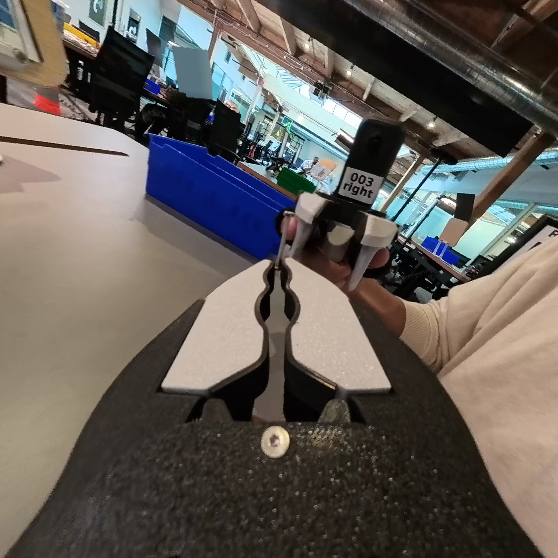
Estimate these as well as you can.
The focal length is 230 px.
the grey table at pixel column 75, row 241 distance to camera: 0.259 m
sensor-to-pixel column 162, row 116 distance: 3.178 m
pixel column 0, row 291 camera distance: 0.180 m
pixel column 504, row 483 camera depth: 0.206 m
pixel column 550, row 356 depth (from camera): 0.236 m
